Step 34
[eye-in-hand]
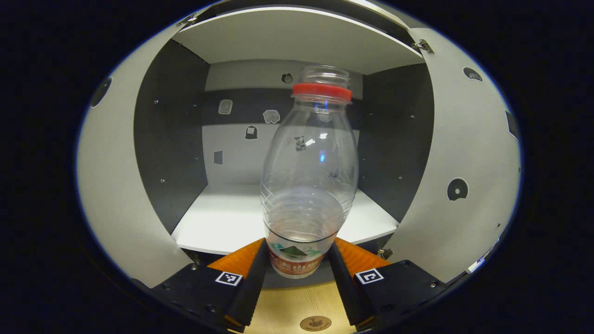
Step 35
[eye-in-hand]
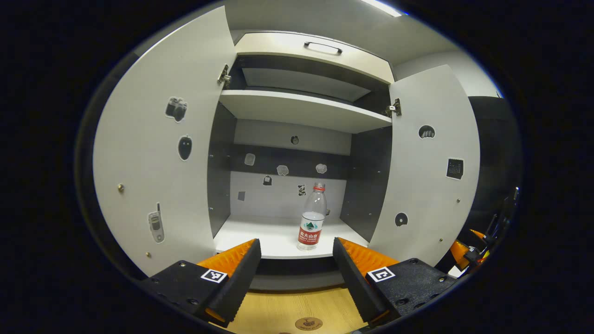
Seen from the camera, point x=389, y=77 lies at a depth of 12 inches.
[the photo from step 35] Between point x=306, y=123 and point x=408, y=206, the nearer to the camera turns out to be point x=408, y=206.
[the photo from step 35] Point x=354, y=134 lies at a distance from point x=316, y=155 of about 8 inches.
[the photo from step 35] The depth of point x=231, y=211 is 22 inches.
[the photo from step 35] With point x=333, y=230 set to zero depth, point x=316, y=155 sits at 3 inches.
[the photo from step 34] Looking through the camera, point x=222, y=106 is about 14 inches away.
